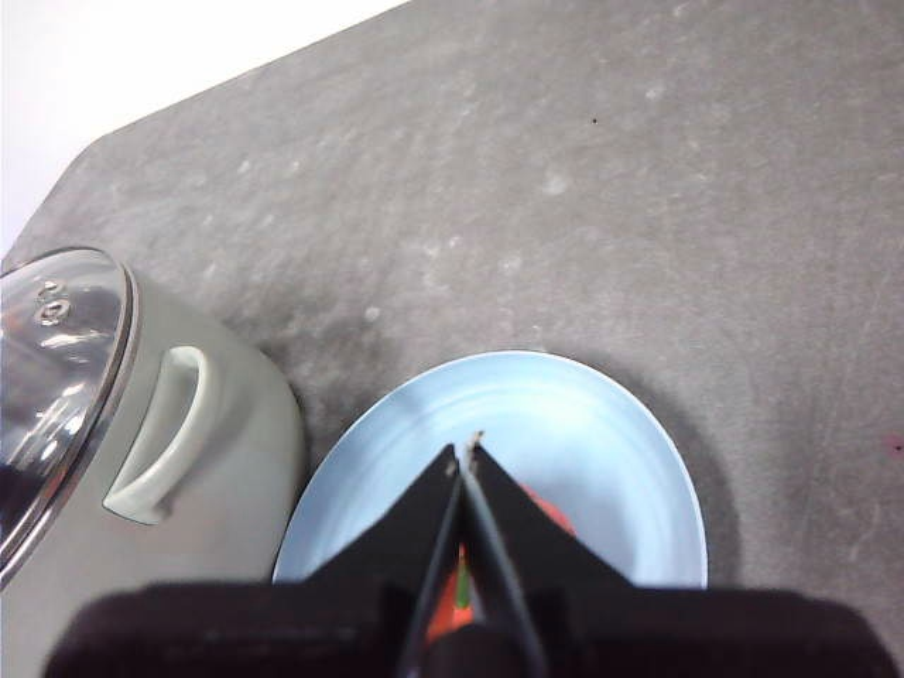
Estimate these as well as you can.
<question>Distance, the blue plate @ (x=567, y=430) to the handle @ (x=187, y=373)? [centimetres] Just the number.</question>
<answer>17.4</answer>
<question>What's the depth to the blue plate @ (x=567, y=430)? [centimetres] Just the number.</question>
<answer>30.2</answer>
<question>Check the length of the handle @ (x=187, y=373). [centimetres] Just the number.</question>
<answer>6.9</answer>
